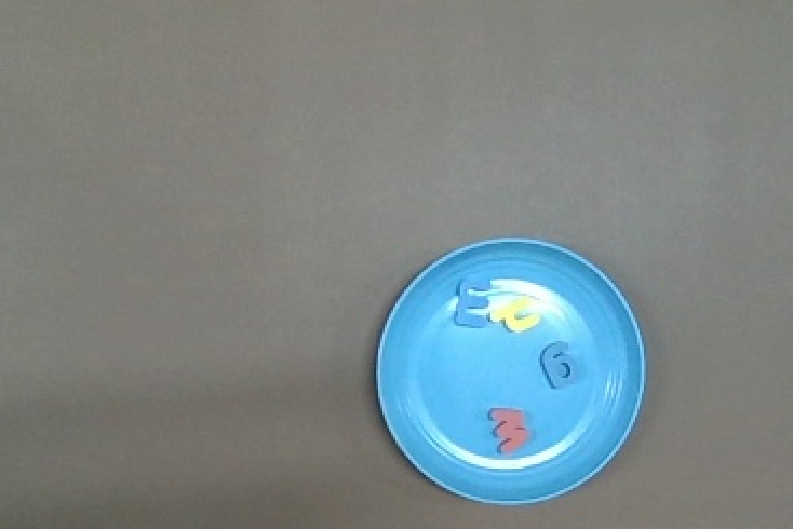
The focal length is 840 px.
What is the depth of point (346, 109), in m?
0.62
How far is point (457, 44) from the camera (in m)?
0.61
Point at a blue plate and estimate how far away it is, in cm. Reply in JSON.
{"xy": [511, 348], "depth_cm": 63.0}
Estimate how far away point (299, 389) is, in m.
0.63
